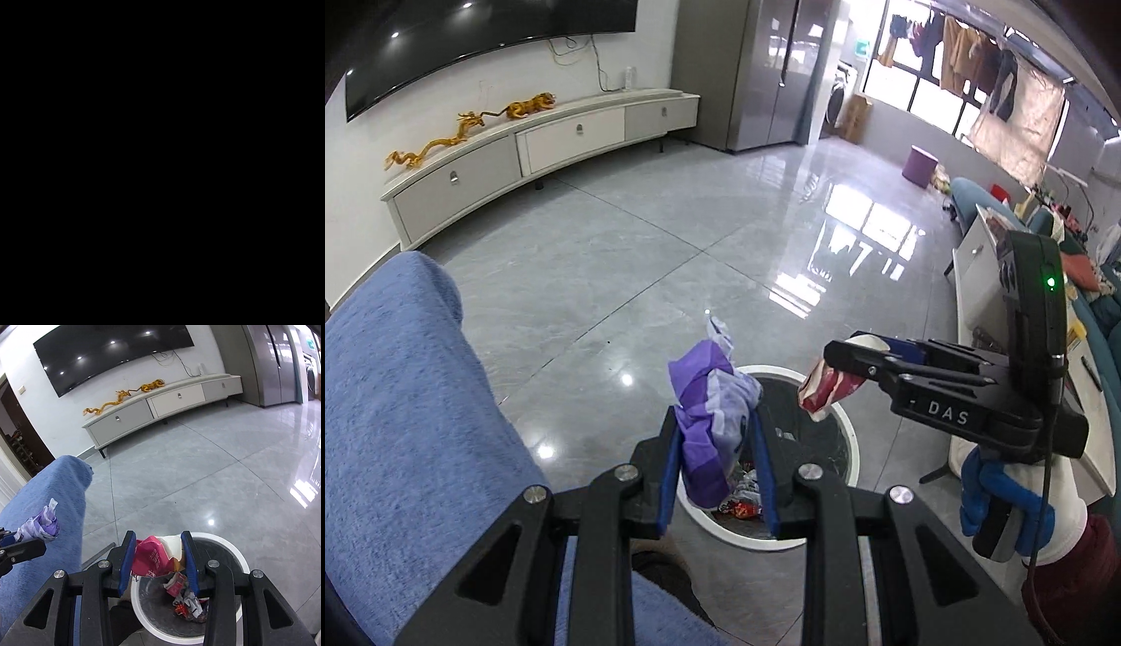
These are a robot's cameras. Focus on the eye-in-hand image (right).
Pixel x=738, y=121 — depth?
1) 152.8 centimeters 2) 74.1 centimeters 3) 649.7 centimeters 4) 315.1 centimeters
1)
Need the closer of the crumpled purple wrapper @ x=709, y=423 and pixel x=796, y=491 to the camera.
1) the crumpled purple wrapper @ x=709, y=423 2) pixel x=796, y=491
2)
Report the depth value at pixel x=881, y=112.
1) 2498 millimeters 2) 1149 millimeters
1)
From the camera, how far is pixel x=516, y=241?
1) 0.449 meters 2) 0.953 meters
2)
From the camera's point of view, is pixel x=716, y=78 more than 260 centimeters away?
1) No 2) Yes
1)
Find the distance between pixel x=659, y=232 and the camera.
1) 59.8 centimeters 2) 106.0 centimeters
2)
